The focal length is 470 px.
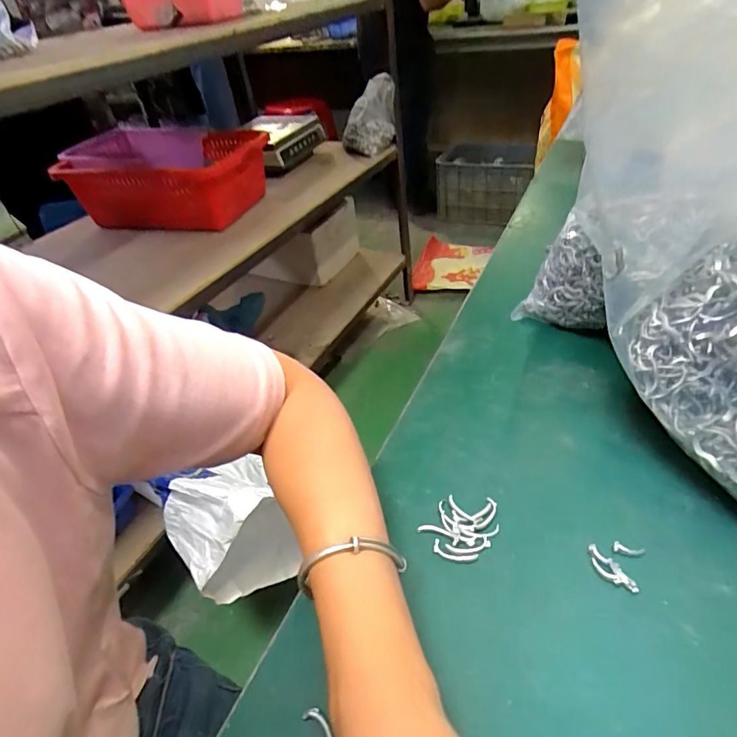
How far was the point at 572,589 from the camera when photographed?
289mm

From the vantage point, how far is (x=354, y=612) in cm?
22.5

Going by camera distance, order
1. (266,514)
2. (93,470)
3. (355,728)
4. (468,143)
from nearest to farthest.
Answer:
(355,728), (93,470), (266,514), (468,143)

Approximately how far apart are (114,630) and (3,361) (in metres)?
0.196

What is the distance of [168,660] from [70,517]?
0.668ft

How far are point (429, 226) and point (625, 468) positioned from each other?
2.221 metres

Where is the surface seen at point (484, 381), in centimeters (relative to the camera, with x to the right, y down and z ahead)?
(10.9, 1.2, 43.9)

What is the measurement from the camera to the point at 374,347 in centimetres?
167.9

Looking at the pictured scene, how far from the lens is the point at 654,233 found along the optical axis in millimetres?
388

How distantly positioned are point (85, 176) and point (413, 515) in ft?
4.151

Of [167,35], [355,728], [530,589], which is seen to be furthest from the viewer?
[167,35]

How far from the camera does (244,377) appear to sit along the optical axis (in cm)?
29.0

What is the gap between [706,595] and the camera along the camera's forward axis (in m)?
0.280

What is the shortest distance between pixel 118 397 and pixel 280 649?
0.178 metres

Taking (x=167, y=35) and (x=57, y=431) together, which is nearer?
(x=57, y=431)

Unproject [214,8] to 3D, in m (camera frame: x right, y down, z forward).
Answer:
(-0.406, -0.952, 1.280)

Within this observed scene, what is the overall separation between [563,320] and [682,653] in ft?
1.011

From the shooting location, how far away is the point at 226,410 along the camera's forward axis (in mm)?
275

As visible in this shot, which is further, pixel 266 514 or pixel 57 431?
pixel 266 514

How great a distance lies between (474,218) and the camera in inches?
86.99

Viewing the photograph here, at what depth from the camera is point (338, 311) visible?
159.6 centimetres

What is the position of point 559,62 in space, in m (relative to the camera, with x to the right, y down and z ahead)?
(0.513, -0.819, 1.277)

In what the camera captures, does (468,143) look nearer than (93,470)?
No
